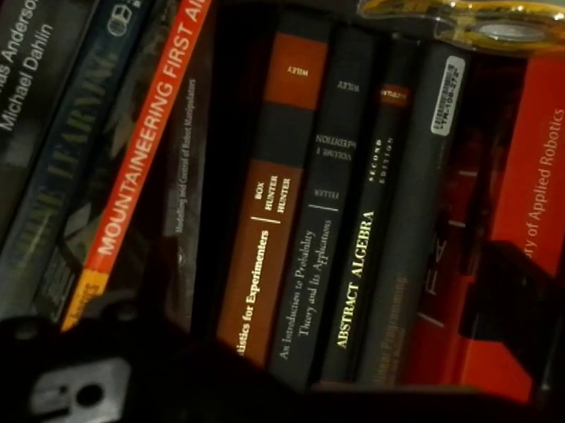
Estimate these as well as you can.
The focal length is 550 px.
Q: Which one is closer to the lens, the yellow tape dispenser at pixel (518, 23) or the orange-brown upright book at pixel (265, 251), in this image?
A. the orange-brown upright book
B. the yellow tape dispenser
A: B.
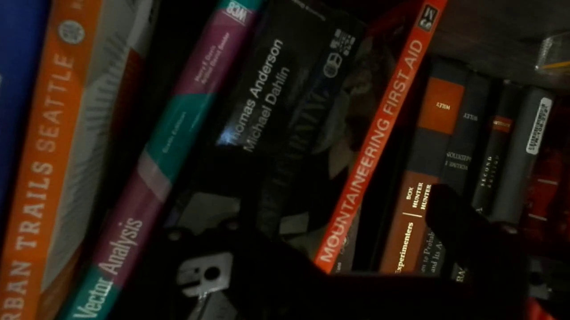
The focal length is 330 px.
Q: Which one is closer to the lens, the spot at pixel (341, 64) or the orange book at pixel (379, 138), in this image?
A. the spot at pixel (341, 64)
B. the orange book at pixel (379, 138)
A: B.
